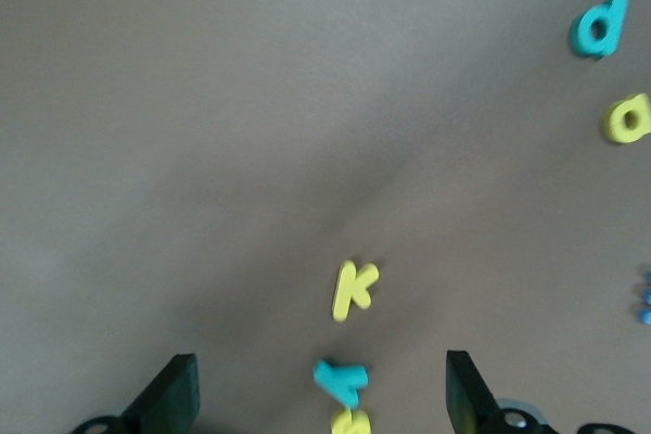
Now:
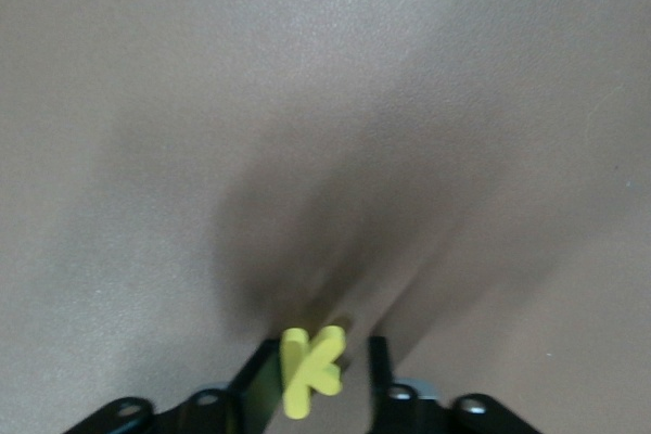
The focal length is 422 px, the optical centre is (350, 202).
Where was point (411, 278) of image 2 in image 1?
[429, 245]
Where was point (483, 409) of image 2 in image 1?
on the gripper
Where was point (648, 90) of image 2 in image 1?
[578, 161]
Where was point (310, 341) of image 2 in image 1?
[361, 273]
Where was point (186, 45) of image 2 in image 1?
[336, 83]
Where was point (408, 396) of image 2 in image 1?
on the gripper
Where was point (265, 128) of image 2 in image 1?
[367, 138]
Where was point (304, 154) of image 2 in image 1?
[385, 158]
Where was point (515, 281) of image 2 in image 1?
[489, 259]
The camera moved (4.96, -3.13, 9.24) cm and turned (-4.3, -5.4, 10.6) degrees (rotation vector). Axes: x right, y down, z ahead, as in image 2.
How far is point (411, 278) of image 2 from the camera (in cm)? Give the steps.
Match in image 1: (429, 245)
Lens distortion: small
Without the rotation = (429, 245) rotated by (4.3, 5.4, -10.6) degrees = (474, 195)
Shift in y = 195 - 278 = -83 px
Pixels from centre = 195 - 202 = -7 px
Depth = (focal length * move down - pixels from centre * move ahead) / shift = (422 * (-3.13) - (-7) * 9.24) / (-83) = (-1320.86 - (-64.68)) / (-83) = -1256.18 / (-83) = 15.1 cm
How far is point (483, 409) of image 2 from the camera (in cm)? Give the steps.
Match in image 1: it moves with the camera, so can't triangulate
Estimated depth ≈ 10.6 cm
